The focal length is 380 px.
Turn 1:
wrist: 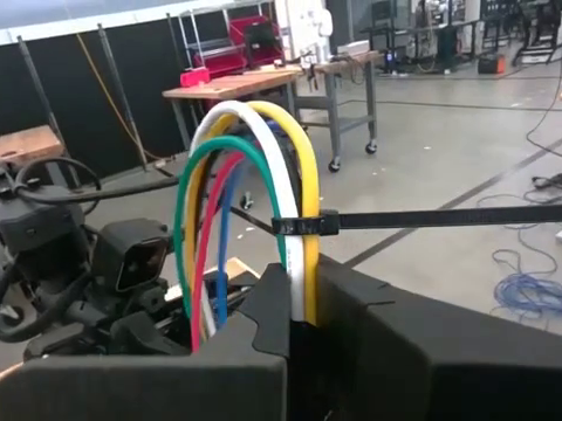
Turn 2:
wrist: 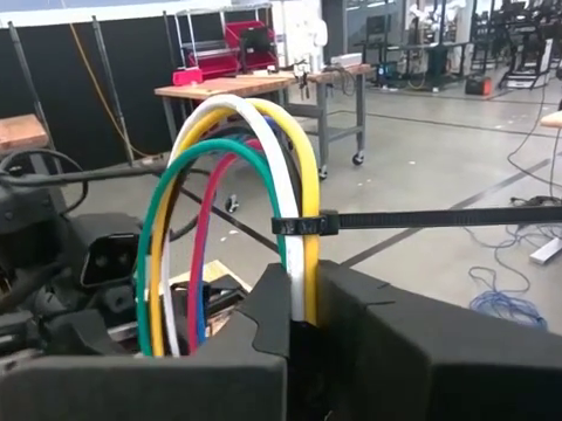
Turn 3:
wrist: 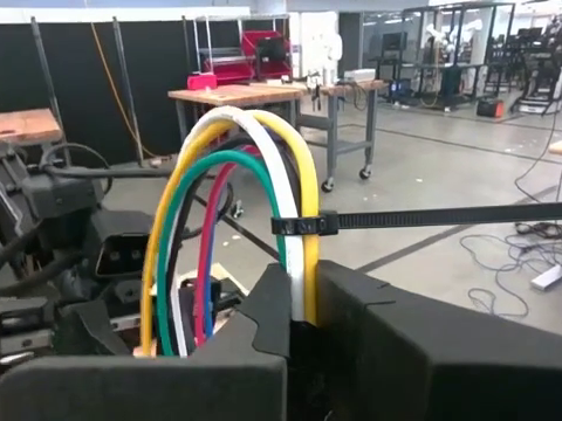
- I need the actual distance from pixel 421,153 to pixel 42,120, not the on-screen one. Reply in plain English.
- As the crow flies, pixel 421,153 to pixel 42,120 is 4.03 metres.
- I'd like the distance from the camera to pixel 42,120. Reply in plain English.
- From where the picture was taken, pixel 42,120 is about 2.36 metres away.
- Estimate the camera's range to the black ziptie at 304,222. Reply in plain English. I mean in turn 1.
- The z-distance from the camera to the black ziptie at 304,222 is 0.10 metres.
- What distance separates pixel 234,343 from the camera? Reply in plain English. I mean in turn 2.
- The depth of pixel 234,343 is 0.06 metres.
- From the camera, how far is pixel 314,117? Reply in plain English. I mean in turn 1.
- Relative to the camera, pixel 314,117 sits at a depth of 4.07 metres.
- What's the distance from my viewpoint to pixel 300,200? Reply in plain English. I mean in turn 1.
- The camera sees pixel 300,200 at a depth of 0.10 metres.
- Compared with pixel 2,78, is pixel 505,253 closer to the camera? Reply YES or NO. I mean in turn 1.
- YES
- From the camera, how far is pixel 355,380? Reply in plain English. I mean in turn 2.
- Relative to the camera, pixel 355,380 sits at a depth of 0.06 metres.
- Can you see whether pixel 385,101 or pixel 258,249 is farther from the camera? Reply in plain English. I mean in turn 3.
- Comparing pixel 385,101 with pixel 258,249, the object at greater depth is pixel 385,101.
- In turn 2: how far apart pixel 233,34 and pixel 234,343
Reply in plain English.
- As the crow flies, pixel 233,34 to pixel 234,343 is 5.24 metres.
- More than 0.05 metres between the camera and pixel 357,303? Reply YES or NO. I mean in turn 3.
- YES
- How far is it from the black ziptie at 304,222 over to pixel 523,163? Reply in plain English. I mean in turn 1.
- Measured point to point, the black ziptie at 304,222 and pixel 523,163 are 3.69 metres apart.
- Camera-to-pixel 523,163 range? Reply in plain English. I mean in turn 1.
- The distance between the lens and pixel 523,163 is 3.20 metres.
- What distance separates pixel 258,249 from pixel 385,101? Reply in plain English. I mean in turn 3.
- The actual distance between pixel 258,249 and pixel 385,101 is close to 4.84 metres.
